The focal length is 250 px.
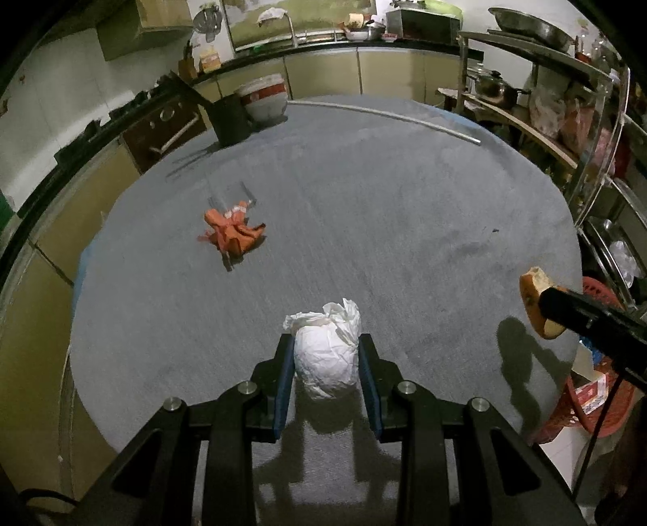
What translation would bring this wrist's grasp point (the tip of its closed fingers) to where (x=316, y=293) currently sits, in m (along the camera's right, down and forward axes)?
(-0.005, -0.021, 0.076)

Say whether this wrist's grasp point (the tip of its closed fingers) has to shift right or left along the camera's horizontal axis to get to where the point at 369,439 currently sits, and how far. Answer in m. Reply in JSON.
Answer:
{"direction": "right", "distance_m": 0.031}

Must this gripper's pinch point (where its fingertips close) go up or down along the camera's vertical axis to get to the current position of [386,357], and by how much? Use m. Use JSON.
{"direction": "down", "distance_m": 0.023}

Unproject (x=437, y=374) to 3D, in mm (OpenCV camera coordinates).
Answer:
(81, 69, 153)

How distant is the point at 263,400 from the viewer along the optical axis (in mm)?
76

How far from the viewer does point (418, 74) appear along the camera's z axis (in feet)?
3.488

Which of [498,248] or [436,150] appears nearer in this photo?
[498,248]

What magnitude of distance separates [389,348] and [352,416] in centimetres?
5.5

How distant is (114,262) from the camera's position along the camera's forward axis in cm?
28.3

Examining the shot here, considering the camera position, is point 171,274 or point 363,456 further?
point 171,274

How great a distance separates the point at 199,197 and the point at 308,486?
0.382 meters

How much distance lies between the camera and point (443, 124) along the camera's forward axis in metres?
0.393

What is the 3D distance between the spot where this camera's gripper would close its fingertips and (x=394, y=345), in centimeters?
6.8

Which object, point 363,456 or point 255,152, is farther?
point 255,152

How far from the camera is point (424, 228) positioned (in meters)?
0.233

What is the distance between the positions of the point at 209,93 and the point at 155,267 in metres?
1.412

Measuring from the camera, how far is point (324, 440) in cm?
13.9

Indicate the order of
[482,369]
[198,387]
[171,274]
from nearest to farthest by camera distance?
[482,369], [198,387], [171,274]

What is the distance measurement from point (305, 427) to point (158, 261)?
0.258 metres

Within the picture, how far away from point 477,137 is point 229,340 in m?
0.511

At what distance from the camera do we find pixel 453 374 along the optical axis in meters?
0.151

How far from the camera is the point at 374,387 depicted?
8.0 centimetres

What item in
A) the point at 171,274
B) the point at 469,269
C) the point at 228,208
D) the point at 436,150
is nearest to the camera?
the point at 469,269

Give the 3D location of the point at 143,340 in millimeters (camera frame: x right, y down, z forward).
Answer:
(-184, 64, 199)

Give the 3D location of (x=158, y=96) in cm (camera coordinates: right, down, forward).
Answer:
(-61.9, -68.2, 58.8)

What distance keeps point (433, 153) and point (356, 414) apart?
1.206 ft

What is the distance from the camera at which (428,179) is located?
282 mm
